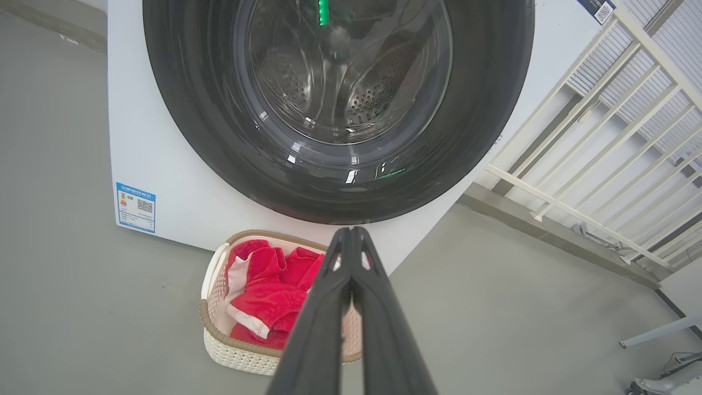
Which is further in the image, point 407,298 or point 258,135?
point 407,298

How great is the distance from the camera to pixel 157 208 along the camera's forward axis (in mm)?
510

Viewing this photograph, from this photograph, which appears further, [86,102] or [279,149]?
[86,102]

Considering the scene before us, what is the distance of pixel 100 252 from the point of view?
50.4cm

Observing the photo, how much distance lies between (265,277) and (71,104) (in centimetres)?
82.1

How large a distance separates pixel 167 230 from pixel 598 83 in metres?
1.95

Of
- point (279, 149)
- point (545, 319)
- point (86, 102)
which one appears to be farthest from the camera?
point (545, 319)

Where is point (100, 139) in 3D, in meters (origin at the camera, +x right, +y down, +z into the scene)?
(-0.692, -0.202, 0.699)

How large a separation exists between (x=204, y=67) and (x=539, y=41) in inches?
18.32

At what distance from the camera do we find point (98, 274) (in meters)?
0.48

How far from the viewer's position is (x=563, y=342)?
3.341 feet

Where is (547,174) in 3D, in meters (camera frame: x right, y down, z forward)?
(1.234, -0.245, 1.678)

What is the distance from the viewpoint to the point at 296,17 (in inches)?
14.34

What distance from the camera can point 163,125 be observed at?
412mm

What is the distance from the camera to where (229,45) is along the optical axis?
0.35m

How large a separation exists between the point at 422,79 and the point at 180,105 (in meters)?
0.35

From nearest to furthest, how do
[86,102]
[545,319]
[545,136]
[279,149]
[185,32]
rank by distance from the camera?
[185,32]
[279,149]
[86,102]
[545,319]
[545,136]

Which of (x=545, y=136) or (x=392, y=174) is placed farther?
(x=545, y=136)

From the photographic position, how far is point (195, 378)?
0.43 m

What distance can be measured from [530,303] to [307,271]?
1.04 meters

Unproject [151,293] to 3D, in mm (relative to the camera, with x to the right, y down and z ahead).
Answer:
(-381, 153, 495)

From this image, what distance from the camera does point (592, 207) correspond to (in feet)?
6.00

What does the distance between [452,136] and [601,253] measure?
229.8cm
